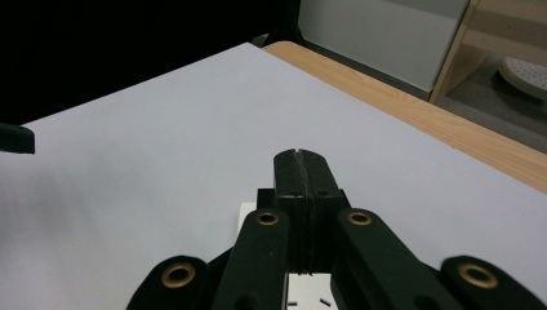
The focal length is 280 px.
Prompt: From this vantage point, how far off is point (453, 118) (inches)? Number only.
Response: 15.8

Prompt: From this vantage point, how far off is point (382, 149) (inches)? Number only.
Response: 13.1

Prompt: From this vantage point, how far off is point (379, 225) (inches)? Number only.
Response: 2.7

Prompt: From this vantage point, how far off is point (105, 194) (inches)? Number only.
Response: 11.7

